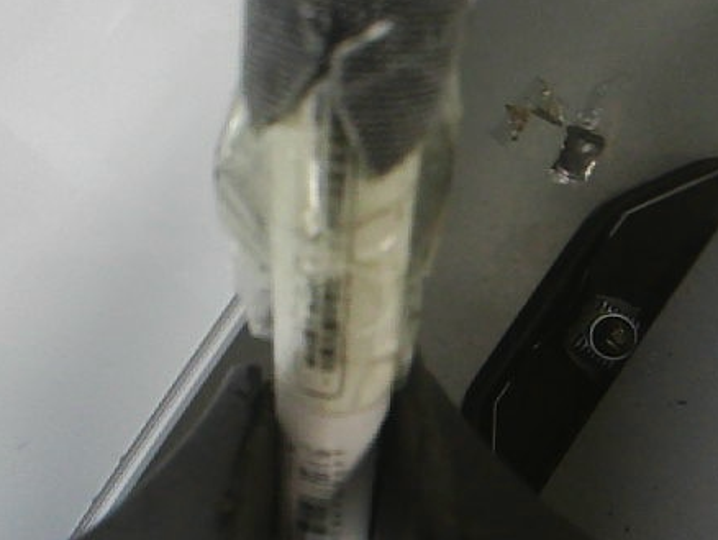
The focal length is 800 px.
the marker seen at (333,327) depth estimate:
9.7 cm
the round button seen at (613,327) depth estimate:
86.5 cm
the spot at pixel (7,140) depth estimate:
26.1 cm
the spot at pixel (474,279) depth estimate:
104.6 cm
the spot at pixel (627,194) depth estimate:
101.1 cm
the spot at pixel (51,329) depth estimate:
31.2 cm
